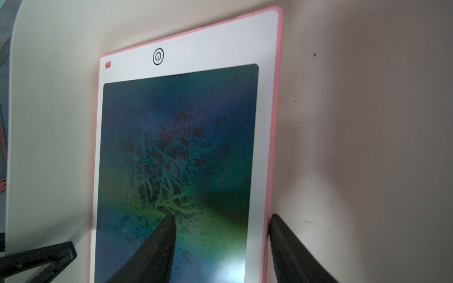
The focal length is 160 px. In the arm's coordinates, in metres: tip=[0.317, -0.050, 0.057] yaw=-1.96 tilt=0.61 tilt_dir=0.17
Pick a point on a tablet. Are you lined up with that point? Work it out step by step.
Tablet: at (189, 89)
Spot straight below the gripper: (233, 213)
Error right in the picture ≈ -0.030 m
Error up in the picture ≈ 0.084 m
Picture right, in the arm's axes = (cos(yaw), sin(yaw)) = (cos(-1.96), sin(-1.96)) = (-0.379, -0.925)
Picture up, in the arm's axes = (-sin(yaw), cos(yaw)) = (0.925, -0.379)
Move = error right × picture right + error up × picture up = -0.030 × (-0.379, -0.925) + 0.084 × (0.925, -0.379) = (0.089, -0.004) m
Goal = tip + move = (0.317, -0.050) + (0.089, -0.004) = (0.406, -0.054) m
Length of the move = √(0.089² + (-0.004)²) = 0.089 m
Lined up (within 0.02 m)? 0.089 ≥ 0.02, so no
